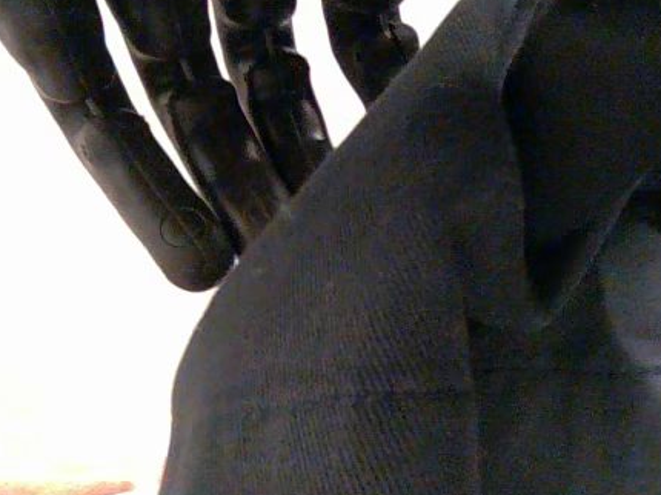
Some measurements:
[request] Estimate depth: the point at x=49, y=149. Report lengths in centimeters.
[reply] approx. 45.2 cm
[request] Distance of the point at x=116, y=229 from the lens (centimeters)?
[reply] approx. 46.9 cm
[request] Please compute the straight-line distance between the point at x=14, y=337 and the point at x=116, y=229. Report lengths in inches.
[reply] approx. 4.4 in
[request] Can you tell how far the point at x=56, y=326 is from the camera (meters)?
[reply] approx. 0.466 m
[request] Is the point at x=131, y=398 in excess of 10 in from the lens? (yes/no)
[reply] yes
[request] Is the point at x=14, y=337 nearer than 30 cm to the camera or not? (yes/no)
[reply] no
